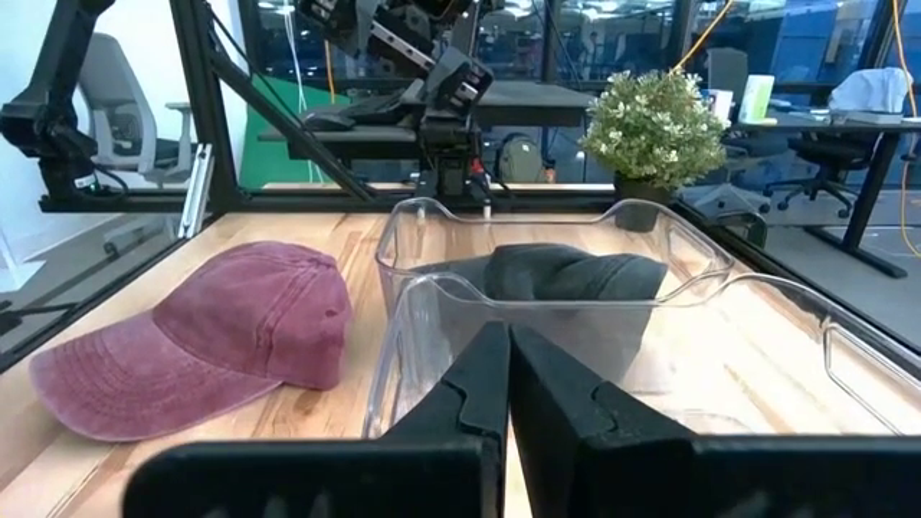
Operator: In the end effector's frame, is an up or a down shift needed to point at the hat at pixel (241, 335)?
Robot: down
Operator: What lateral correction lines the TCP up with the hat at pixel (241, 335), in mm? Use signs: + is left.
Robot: +183
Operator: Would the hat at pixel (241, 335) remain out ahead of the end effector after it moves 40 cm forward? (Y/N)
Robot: N
